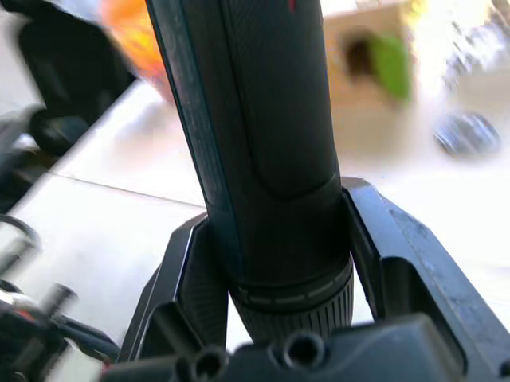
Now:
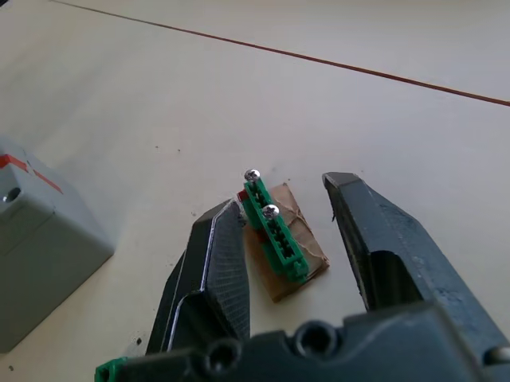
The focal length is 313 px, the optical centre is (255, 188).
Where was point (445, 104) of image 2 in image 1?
hidden
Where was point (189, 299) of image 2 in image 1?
on the gripper
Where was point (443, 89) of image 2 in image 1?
hidden
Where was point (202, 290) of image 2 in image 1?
on the gripper
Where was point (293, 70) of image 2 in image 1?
hidden
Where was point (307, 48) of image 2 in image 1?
hidden
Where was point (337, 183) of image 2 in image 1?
on the gripper
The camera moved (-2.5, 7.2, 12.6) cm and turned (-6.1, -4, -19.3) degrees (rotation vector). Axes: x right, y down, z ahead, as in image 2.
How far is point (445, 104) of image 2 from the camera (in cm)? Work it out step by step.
Match in image 1: hidden, so can't triangulate
Depth by eye ≈ 15.4 cm
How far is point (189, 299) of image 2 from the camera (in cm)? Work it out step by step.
Match in image 1: it moves with the camera, so can't triangulate
Depth by eye ≈ 6.5 cm
